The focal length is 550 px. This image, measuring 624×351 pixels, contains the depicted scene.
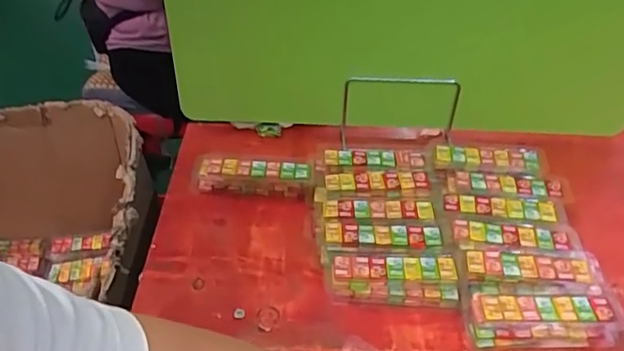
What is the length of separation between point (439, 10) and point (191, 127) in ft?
1.330

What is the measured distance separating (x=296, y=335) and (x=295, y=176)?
0.197 m

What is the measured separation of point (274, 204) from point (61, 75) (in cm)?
107.8

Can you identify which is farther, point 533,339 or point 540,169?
point 540,169

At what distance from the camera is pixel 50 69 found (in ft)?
4.850

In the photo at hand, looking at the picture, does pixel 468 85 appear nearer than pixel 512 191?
No

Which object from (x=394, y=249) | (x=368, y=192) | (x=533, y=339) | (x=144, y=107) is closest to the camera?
(x=533, y=339)

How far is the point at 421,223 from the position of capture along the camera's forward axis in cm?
59.0

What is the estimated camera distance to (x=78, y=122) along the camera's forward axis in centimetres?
88.8

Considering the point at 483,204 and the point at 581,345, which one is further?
the point at 483,204

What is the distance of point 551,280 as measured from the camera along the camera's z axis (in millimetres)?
540

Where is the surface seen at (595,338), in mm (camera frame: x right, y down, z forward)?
(266, 153, 516)

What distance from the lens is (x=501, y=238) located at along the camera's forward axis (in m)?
0.576

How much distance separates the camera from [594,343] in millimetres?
518

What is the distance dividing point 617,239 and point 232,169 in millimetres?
458

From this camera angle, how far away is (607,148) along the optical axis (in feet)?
2.434

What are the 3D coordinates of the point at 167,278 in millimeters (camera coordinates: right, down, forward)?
(-150, 107, 573)

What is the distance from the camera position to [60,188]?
920mm

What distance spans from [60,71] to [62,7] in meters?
0.191

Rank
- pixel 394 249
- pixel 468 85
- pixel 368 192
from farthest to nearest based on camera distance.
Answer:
1. pixel 468 85
2. pixel 368 192
3. pixel 394 249

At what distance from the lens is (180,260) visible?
58.9 cm

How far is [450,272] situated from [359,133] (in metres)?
0.276

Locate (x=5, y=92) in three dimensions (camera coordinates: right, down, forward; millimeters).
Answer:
(-867, -235, 1555)
